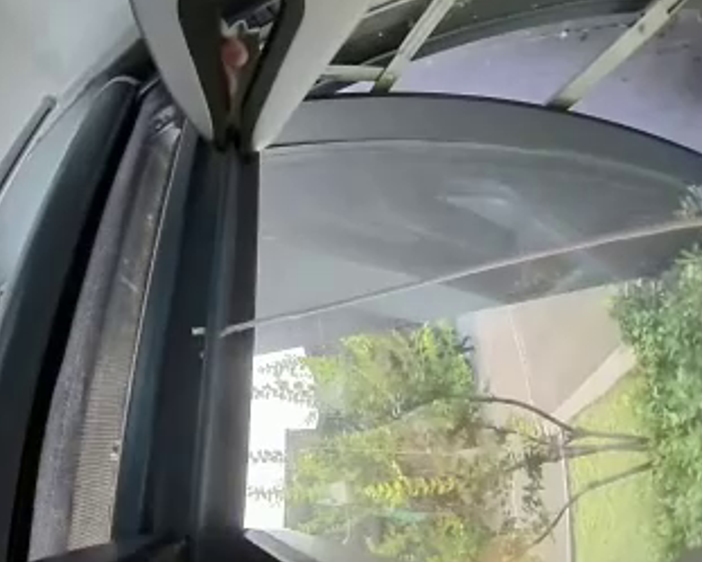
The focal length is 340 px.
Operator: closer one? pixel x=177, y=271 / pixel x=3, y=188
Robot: pixel x=177, y=271
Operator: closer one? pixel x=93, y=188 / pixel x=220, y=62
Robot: pixel x=220, y=62
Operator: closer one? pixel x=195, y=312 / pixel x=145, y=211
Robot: pixel x=195, y=312
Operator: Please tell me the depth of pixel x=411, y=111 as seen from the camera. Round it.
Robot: about 38 cm
